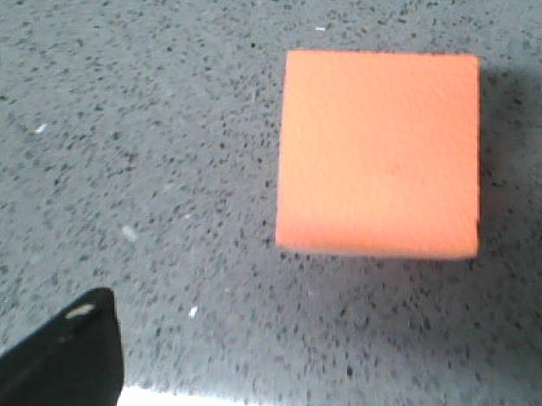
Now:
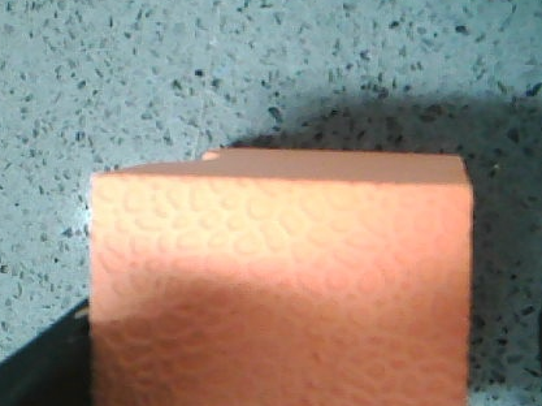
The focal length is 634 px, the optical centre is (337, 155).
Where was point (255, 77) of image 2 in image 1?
out of view
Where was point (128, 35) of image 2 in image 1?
out of view
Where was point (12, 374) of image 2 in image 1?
on the gripper
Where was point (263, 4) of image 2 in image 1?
out of view
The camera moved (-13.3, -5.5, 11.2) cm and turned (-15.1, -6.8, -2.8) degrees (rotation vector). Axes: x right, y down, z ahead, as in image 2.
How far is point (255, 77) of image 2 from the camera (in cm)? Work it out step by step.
In image 1: out of view, so can't triangulate
Estimated depth ≈ 15.3 cm
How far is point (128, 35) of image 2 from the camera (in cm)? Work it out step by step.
In image 1: out of view, so can't triangulate
Estimated depth ≈ 15.8 cm
